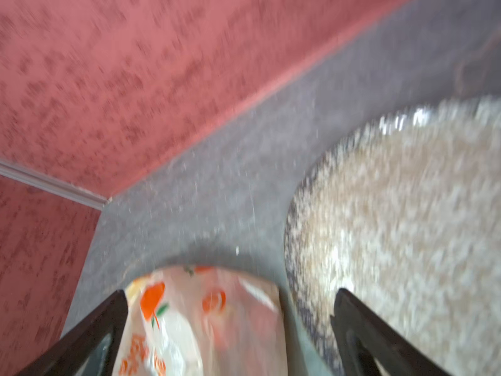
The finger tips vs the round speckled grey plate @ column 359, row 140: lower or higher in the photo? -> lower
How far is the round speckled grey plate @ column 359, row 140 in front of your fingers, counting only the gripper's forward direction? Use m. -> 0.19 m
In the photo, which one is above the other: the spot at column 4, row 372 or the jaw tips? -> the jaw tips
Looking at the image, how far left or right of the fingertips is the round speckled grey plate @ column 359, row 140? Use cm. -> right by 16 cm
